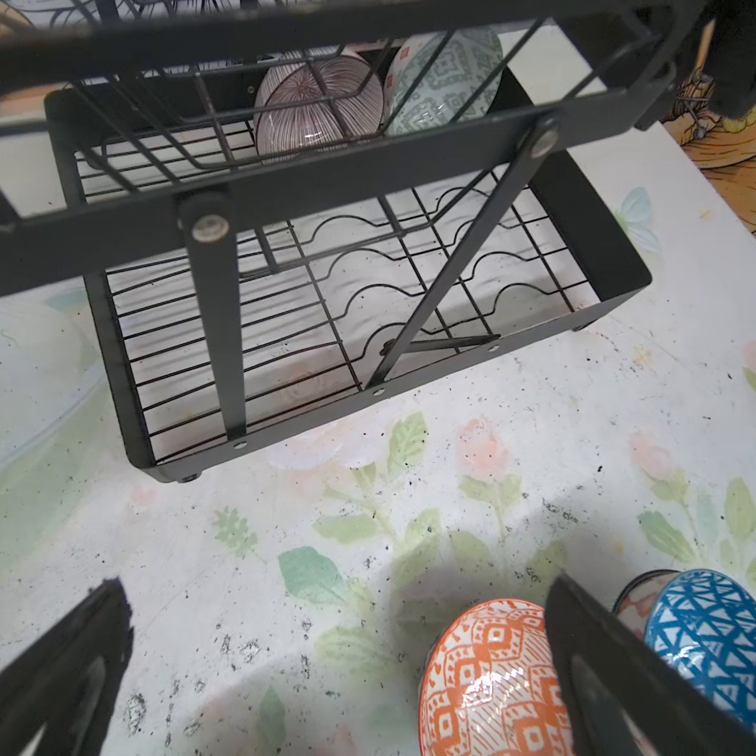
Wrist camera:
[request] On the screen, which way vertically is the blue bowl at (709, 631) from the dish rack at (298, 281)? Up or down?
[reply] Down.
[request] Determine whether a 0.2 metres forward translation of the gripper leaves the fingertips short of the point level with the blue bowl at (709, 631).
[reply] No.
[request] Hey, the gripper's getting a bit close to the dish rack at (298, 281) — which way should it scoot sideways to line up?
[reply] Left.
[request] Considering only the image, should the blue bowl at (709, 631) be slid left or right to align with the gripper?
[reply] Left.
